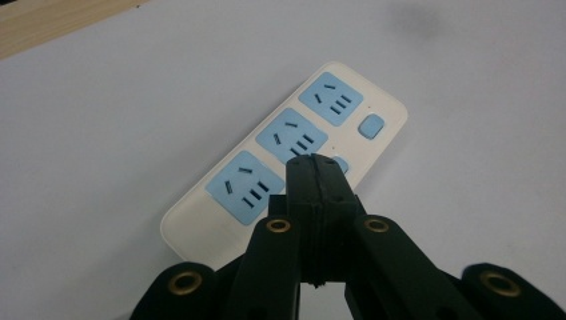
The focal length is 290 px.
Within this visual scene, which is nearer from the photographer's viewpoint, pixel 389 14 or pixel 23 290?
pixel 23 290

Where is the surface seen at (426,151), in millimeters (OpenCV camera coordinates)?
(109, -6, 217)

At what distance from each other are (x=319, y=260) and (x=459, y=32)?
11.42 inches

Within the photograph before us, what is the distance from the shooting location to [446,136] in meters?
0.223

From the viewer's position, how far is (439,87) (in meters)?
0.244

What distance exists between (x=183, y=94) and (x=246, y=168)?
0.096 meters

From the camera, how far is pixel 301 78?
237 millimetres

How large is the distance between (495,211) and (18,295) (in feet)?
0.993

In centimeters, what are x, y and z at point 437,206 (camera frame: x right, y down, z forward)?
(10.8, 3.2, 19.9)

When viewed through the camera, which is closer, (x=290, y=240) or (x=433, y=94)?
(x=290, y=240)

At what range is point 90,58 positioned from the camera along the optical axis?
0.232 m

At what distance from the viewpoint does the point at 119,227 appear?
0.180 meters

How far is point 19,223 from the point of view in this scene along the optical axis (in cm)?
17.7

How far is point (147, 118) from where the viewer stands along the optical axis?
21.3cm

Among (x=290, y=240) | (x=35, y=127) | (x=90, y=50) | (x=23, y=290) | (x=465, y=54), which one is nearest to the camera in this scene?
(x=290, y=240)

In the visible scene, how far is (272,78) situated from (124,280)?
6.89 inches

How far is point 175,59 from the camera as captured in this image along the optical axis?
237mm
